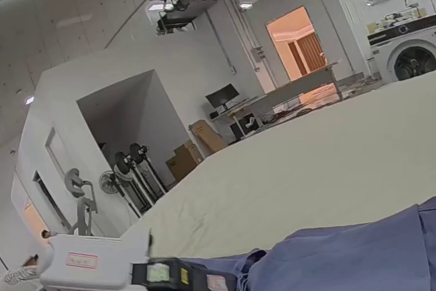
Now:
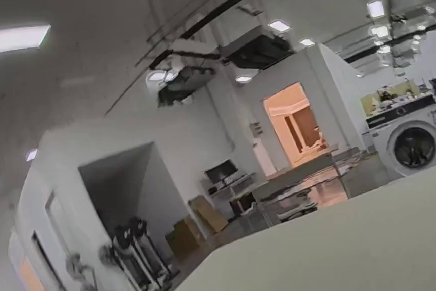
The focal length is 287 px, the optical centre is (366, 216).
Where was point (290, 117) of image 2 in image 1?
[295, 43]
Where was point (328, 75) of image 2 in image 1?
[335, 0]
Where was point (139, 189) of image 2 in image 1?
[139, 118]
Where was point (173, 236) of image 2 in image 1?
[174, 162]
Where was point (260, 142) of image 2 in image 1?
[262, 67]
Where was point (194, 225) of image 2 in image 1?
[195, 148]
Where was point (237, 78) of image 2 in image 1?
[240, 3]
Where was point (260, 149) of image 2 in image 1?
[262, 73]
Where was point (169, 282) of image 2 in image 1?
hidden
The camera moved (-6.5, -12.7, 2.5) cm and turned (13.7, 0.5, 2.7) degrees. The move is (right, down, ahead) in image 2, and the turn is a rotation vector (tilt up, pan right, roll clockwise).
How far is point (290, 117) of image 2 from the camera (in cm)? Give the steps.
Same point in image 1: (295, 43)
Lens distortion: too large to triangulate
Depth by eye ≈ 741.4 cm
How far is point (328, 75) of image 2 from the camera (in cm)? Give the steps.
Same point in image 1: (335, 0)
Lens distortion: too large to triangulate
Depth by eye ≈ 659.1 cm
